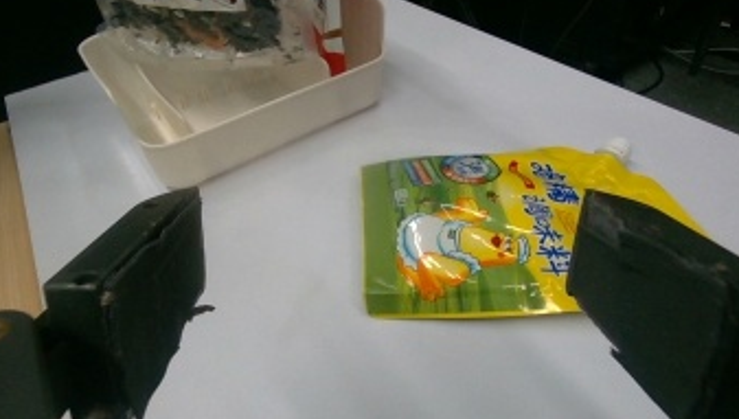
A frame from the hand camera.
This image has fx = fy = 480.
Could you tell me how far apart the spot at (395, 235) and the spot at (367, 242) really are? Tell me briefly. 18 millimeters or so.
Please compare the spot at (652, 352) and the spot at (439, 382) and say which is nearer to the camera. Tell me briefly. The spot at (652, 352), by the look of it.
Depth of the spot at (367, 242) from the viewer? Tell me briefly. 302 millimeters.
